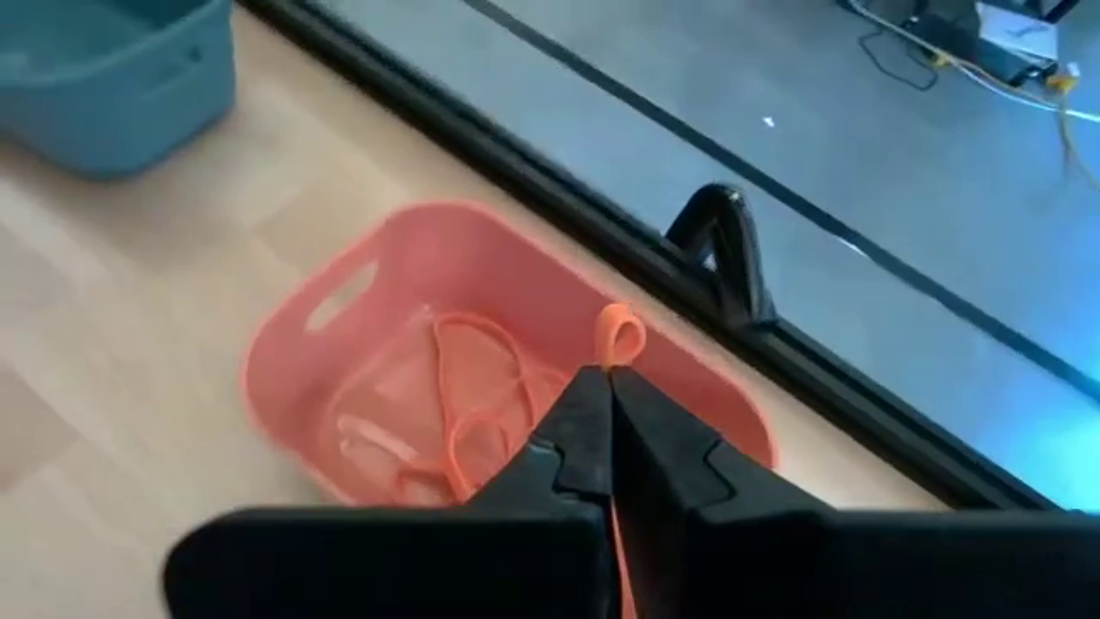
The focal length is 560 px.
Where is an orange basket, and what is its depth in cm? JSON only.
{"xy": [415, 360], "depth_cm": 22.8}
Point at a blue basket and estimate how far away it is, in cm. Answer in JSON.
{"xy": [116, 66], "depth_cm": 20.9}
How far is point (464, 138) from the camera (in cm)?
29.1
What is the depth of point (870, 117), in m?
1.903
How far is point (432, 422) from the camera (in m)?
0.218
